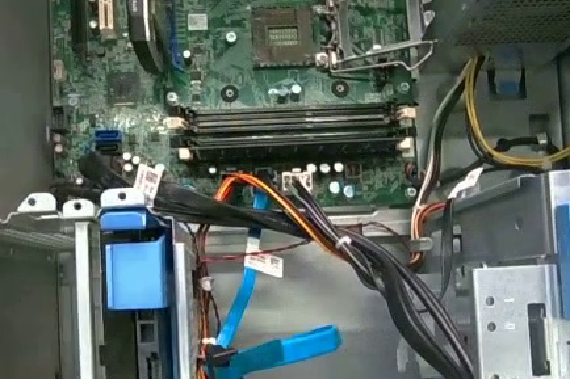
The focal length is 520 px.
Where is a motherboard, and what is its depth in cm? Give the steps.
Location: (209, 63)
Endpoints: (53, 77), (414, 77)
Size in pixels = 414 - 53 = 361 px
Real size: about 24.3 cm
Distance = focal length * real size / size in pixels = 520 * 24.3 / 361 = 35.0 cm
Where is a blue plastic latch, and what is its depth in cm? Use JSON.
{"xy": [323, 340], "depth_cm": 22.4}
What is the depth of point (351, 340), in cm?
36.3
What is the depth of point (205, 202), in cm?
28.1
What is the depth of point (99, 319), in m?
0.211
